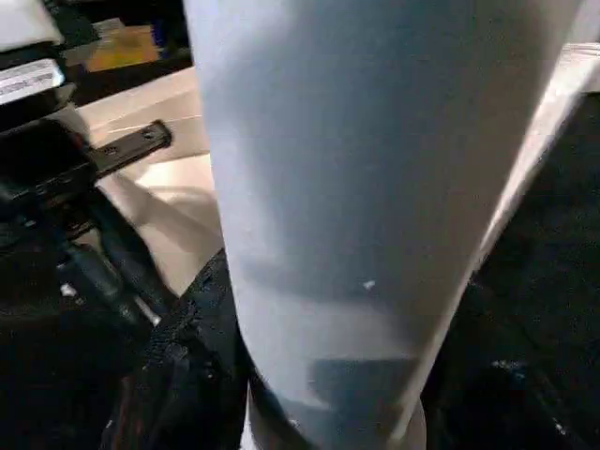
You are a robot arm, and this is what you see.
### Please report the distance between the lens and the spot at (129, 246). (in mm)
Roughly 209 mm.

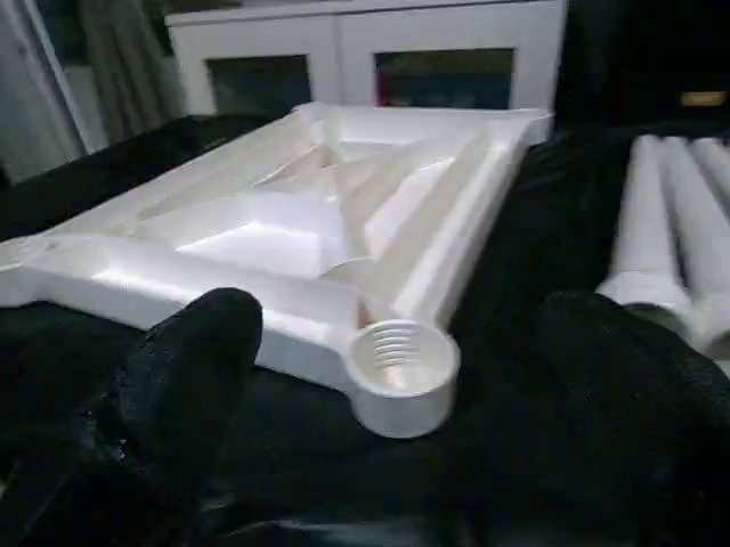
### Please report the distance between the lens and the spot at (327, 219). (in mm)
Roughly 457 mm.

